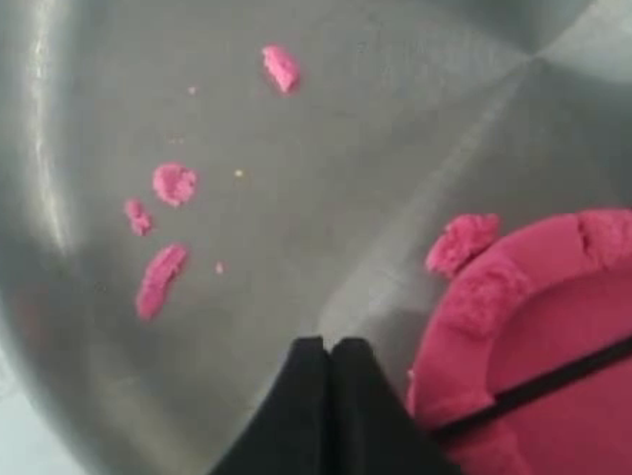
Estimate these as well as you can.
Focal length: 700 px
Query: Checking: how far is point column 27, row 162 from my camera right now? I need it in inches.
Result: It's 6.0 inches away.
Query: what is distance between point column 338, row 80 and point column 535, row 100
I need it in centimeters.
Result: 4.5 centimeters
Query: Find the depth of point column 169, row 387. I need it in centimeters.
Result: About 13.9 centimeters from the camera.
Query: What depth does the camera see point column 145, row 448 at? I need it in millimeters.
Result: 134 millimeters, roughly.
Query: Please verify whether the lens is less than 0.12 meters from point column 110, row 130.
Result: no
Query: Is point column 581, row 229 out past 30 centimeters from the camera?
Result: no
